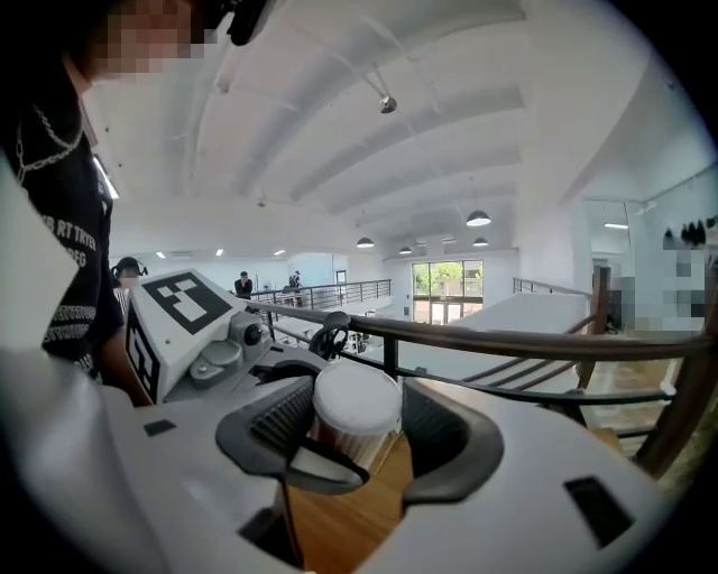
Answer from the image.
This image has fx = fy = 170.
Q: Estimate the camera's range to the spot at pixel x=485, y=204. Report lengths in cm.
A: I'd say 389.7 centimeters.
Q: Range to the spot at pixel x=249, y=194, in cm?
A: 348.4 centimeters or so.
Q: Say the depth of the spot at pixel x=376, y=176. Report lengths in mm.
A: It's 3465 millimeters away.
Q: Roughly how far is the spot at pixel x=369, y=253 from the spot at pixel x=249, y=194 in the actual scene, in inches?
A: roughly 161.4 inches
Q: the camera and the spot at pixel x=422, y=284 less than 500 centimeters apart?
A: no
